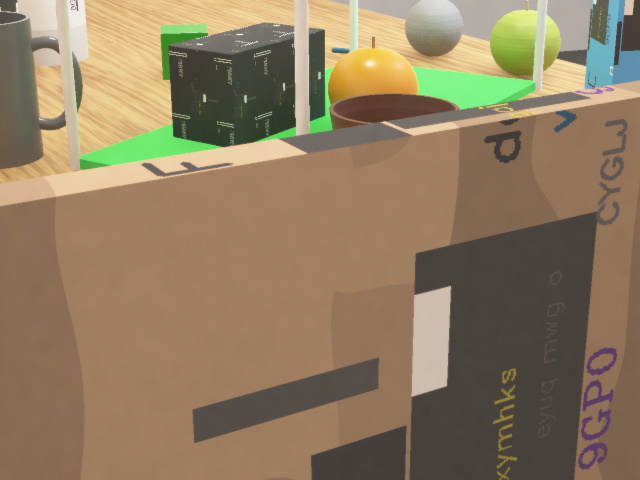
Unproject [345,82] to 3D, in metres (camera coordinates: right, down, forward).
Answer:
(0.021, -0.129, 0.903)

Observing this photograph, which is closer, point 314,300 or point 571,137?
point 314,300

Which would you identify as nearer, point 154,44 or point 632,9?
point 632,9

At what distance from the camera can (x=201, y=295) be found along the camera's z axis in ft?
1.123

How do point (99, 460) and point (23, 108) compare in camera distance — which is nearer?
point (99, 460)

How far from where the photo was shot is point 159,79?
3.844 ft

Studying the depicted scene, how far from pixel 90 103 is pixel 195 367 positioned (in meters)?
0.768

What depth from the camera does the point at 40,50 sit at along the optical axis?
123.2 centimetres

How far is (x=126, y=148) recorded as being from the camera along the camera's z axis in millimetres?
897

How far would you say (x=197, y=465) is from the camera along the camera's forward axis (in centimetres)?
36.2

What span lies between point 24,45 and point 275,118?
8.28 inches

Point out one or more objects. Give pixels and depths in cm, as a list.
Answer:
- mug [23, 91]: 86.8 cm
- box [242, 84]: 88.3 cm

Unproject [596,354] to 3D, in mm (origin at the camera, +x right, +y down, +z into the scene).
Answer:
(112, 46, 446)

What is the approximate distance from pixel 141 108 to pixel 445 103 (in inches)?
15.41

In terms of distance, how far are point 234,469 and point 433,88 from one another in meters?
0.766

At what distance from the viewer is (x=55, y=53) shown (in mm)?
1237

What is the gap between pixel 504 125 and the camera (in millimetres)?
384

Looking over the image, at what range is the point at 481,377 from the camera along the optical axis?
416 millimetres
